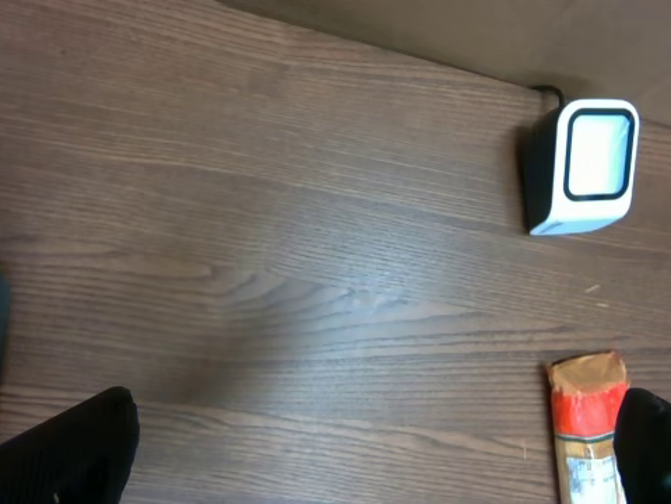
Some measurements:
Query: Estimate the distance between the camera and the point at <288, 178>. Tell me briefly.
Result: 447 mm or so.
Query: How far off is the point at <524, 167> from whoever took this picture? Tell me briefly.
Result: Depth: 474 mm.
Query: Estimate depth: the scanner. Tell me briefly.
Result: Close to 408 mm.
